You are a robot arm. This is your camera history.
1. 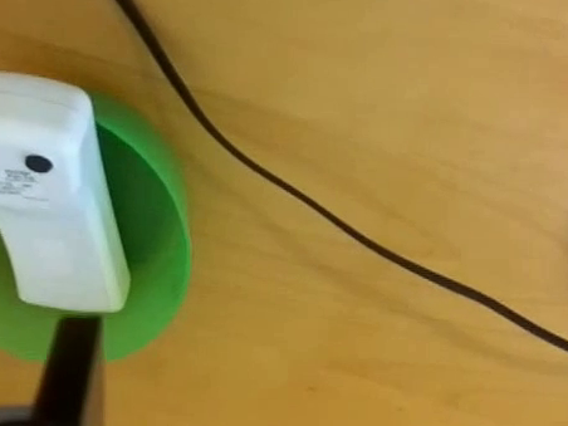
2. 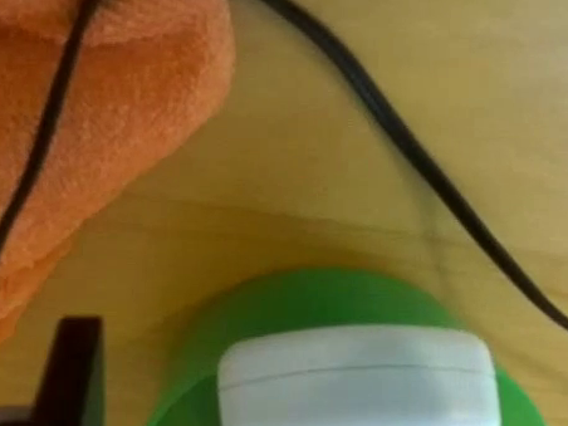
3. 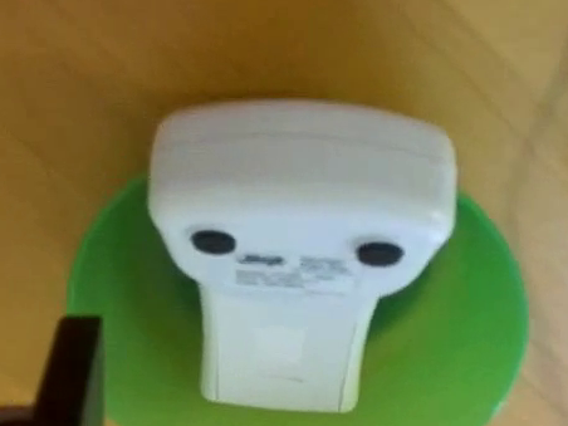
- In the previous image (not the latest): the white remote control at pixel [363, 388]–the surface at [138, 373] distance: 0.12 m.
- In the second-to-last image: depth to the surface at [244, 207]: 0.26 m.
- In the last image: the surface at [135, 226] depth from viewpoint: 0.24 m.
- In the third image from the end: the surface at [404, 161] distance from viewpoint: 0.37 m.
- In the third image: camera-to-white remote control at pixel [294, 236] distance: 0.20 m.
